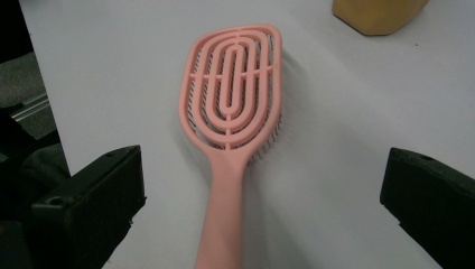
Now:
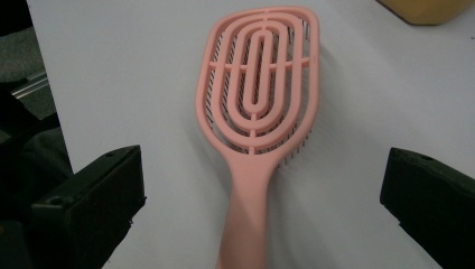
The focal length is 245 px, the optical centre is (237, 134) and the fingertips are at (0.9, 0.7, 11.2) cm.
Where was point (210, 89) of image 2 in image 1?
[191, 96]
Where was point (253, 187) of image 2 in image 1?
[230, 178]
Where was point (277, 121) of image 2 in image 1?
[249, 120]
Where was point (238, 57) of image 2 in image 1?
[214, 69]
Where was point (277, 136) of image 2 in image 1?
[248, 132]
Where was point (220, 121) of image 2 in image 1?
[200, 123]
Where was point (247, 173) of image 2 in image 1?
[224, 166]
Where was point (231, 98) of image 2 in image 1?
[209, 103]
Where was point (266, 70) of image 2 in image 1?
[238, 78]
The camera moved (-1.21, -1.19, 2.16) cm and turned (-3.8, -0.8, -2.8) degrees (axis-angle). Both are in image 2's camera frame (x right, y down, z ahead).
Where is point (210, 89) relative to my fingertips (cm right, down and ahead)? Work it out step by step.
In image 1: (191, 96)
Lens distortion: small
Without the rotation = (191, 96) rotated by (3.8, 0.8, 2.8) degrees = (196, 77)
Parallax in x = 196 − 210 = -14 px
Pixels from centre = 196 − 237 = -41 px
Depth = (focal length × move right − pixels from centre × move ahead) ÷ parallax = (245 × (-1.21) − (-41) × 2.16) ÷ (-14) = (-296.45 − (-88.56)) ÷ (-14) = -207.89 ÷ (-14) = 14.8 cm
Right of the camera = (x − centre x) × depth ÷ focal length = (210 − 237) × 14.8 ÷ 245 = -1.6 cm
Down from the camera = (y − centre y) × depth ÷ focal length = (89 − 134) × 14.8 ÷ 245 = -2.7 cm
From the fingertips = (right, down, depth) − fingertips = (-1.6, -2.7, 14.8) − (0.9, 0.7, 11.2) = (-2.5, -3.4, 3.6) cm
Between the fingers? no
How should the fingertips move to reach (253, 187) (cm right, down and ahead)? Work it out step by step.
In image 1: (230, 178)
Lens distortion: small
Without the rotation = (230, 178) rotated by (3.8, 0.8, 2.8) degrees = (232, 161)
Parallax in y = 161 − 187 = -26 px
Pixels from centre = 161 − 134 = 27 px
Depth = (focal length × move down − pixels from centre × move ahead) ÷ parallax = (245 × (-1.19) − 27 × 2.16) ÷ (-26) = (-291.55 − 58.32) ÷ (-26) = -349.87 ÷ (-26) = 13.5 cm
Right of the camera = (x − centre x) × depth ÷ focal length = (253 − 237) × 13.5 ÷ 245 = 0.9 cm
Down from the camera = (y − centre y) × depth ÷ focal length = (187 − 134) × 13.5 ÷ 245 = 2.9 cm
From the fingertips = (right, down, depth) − fingertips = (0.9, 2.9, 13.5) − (0.9, 0.7, 11.2) = (0.0, 2.2, 2.3) cm
Between the fingers? no
